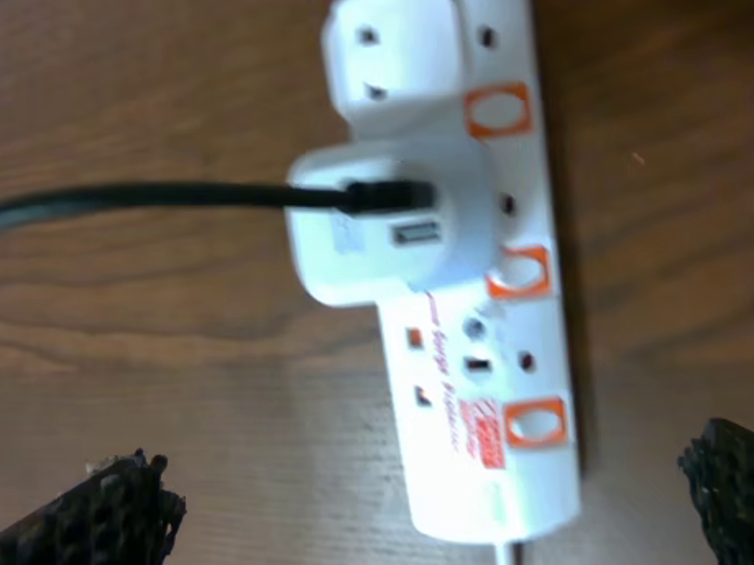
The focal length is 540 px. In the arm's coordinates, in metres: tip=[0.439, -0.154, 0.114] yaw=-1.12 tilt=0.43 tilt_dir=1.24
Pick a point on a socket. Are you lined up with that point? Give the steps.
Socket: pixel (478, 367)
Spot straight below the gripper: (495, 353)
Offset right in the image ≈ -0.006 m
Offset up in the image ≈ -0.006 m
Image right, in the arm's axes = (cos(yaw), sin(yaw)) = (cos(-1.12), sin(-1.12)) = (0.436, -0.900)
Image up, in the arm's axes = (-sin(yaw), cos(yaw)) = (0.900, 0.436)
Move = offset right * image right + offset up * image up = -0.006 * (0.436, -0.900) + (-0.006) * (0.900, 0.436) = (-0.008, 0.003) m
Goal = tip + move = (0.439, -0.154) + (-0.008, 0.003) = (0.431, -0.151) m
Distance to move = sqrt((-0.008)^2 + 0.003^2) = 0.009 m
Lined up (within 0.02 m)? 0.009 < 0.02, so yes
